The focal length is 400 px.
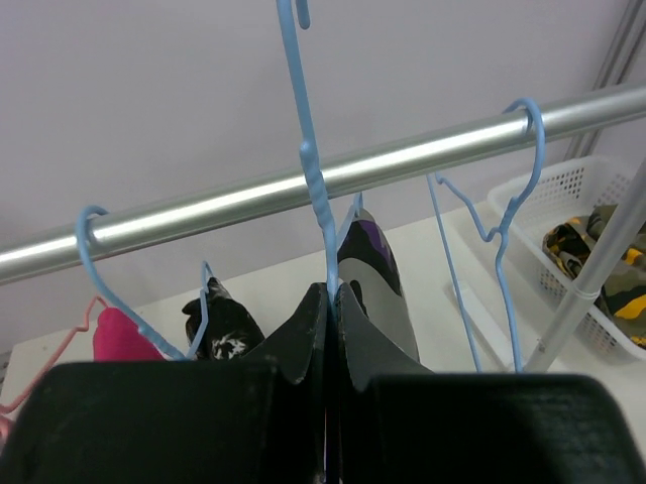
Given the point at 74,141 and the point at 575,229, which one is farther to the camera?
the point at 575,229

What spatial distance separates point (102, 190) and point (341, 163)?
485 mm

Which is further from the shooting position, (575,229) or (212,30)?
(575,229)

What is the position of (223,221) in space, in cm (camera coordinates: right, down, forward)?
(-4.9, -1.0, 18.6)

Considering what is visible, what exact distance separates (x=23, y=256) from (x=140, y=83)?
0.364m

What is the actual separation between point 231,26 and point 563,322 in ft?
1.601

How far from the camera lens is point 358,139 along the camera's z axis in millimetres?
616

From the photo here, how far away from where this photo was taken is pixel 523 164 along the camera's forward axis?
767 millimetres

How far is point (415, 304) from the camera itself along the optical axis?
0.669m

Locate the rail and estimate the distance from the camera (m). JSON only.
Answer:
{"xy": [202, 214], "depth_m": 0.182}

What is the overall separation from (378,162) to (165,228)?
10.4cm

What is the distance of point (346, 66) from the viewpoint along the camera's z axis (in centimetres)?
52.8

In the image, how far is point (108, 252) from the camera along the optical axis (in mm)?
182

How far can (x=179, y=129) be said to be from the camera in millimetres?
521

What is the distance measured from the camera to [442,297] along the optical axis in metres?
0.671

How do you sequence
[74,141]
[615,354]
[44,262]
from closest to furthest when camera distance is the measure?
[44,262] → [74,141] → [615,354]

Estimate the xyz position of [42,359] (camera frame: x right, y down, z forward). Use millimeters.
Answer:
(-494, 202, 674)

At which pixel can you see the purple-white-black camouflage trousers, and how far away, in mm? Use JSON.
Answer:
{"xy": [375, 264], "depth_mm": 267}

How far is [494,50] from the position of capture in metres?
0.578

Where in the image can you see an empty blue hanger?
[505,232]
